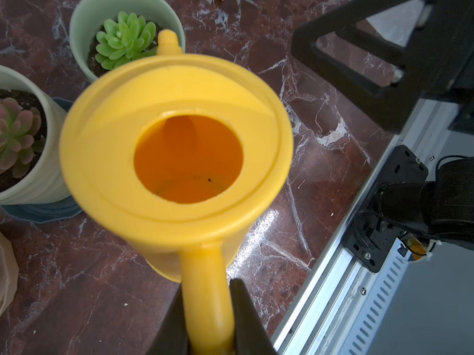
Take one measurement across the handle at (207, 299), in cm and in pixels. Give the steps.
Real span ≈ 1.3 cm
Endpoints: (183, 303), (230, 297)
Apparent span = √((230 − 183)² + (303 − 297)²) = 47 px
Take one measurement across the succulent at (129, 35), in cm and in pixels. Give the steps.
Real span ≈ 5.9 cm
Endpoints: (96, 47), (155, 27)
Apparent span = √((155 − 96)² + (47 − 27)²) = 62 px
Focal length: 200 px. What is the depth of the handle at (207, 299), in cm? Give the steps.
Distance = focal length × real span ÷ apparent span = 200 × 1.3 ÷ 47 = 5.5 cm
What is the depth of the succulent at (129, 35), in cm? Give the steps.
Distance = focal length × real span ÷ apparent span = 200 × 5.9 ÷ 62 = 19.0 cm
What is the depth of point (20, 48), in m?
0.25
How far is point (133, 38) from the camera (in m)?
0.19
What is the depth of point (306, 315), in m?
0.29
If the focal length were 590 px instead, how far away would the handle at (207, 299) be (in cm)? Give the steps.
Distance = focal length × real span ÷ apparent span = 590 × 1.3 ÷ 47 = 16.3 cm
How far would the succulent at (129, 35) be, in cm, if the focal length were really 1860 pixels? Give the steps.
Distance = focal length × real span ÷ apparent span = 1860 × 5.9 ÷ 62 = 177.0 cm
